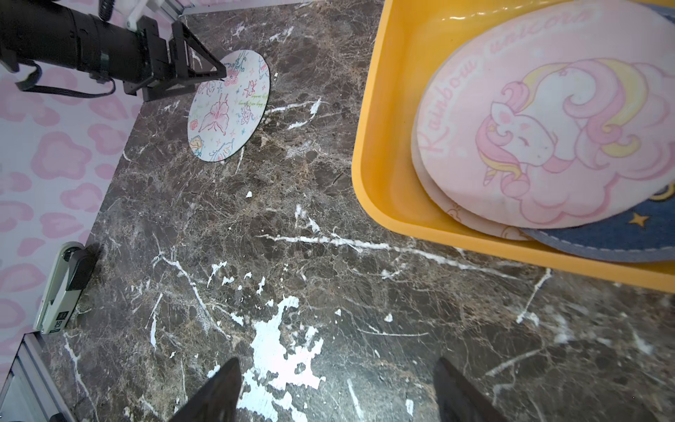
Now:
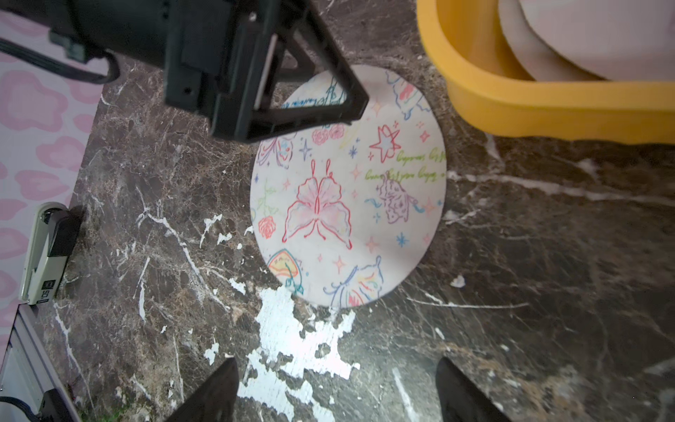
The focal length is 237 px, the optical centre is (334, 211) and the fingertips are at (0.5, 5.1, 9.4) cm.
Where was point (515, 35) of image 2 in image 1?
[417, 167]
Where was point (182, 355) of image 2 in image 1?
[188, 376]
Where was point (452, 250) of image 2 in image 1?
[385, 296]
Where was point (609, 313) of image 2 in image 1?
[469, 339]
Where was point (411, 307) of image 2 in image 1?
[359, 336]
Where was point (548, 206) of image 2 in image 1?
[439, 271]
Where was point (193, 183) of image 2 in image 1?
[204, 235]
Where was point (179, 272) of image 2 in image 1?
[188, 307]
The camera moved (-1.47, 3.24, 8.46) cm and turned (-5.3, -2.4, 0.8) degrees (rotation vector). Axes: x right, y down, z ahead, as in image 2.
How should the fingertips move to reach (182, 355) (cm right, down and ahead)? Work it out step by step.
Same point in image 1: (188, 376)
Lens distortion: small
With the camera's turn undone = (188, 376) rotated by (5.3, 2.4, -0.8) degrees = (211, 344)
Parallax in x = 211 - 182 = 29 px
Pixels from centre = 211 - 334 = -123 px
Depth = (focal length * move right - pixels from centre * move ahead) / parallax = (237 * (-1.47) - (-123) * 8.46) / 29 = (-348.39 - (-1040.58)) / 29 = 692.19 / 29 = 23.9 cm
Right of the camera ≈ -15.3 cm
Down from the camera ≈ 13.6 cm
Offset = (right, down, depth) - fingertips = (-15.3, 13.6, 23.9) - (0.5, 5.1, 9.4) = (-15.8, 8.5, 14.5) cm
Between the fingers? no
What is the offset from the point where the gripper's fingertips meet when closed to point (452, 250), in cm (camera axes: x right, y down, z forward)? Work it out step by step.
Same point in image 1: (385, 296)
Lens distortion: small
With the camera's turn undone = (385, 296) rotated by (5.3, 2.4, -0.8) degrees = (395, 272)
Parallax in x = 395 - 452 = -57 px
Pixels from centre = 395 - 334 = 61 px
Depth = (focal length * move right - pixels from centre * move ahead) / parallax = (237 * (-1.47) - 61 * 8.46) / (-57) = (-348.39 - 516.06) / (-57) = -864.45 / (-57) = 15.2 cm
Right of the camera ≈ 7.6 cm
Down from the camera ≈ 2.3 cm
Offset = (right, down, depth) - fingertips = (7.6, 2.3, 15.2) - (0.5, 5.1, 9.4) = (7.1, -2.8, 5.8) cm
Between the fingers? no
